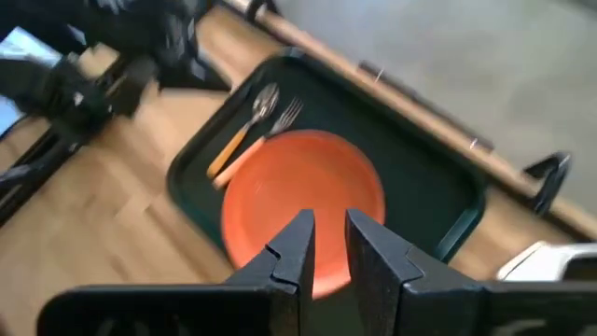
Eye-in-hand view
The range from the camera to the spot at [242, 255] is 18.4 inches.
Seen from the camera, the spot at [275, 185] lies at a depth of 20.1 inches.
Between the spot at [579, 64] and the spot at [139, 276], the one that comes first in depth is the spot at [139, 276].
Relative to the camera, the spot at [89, 208] sits at a depth of 22.8 inches.
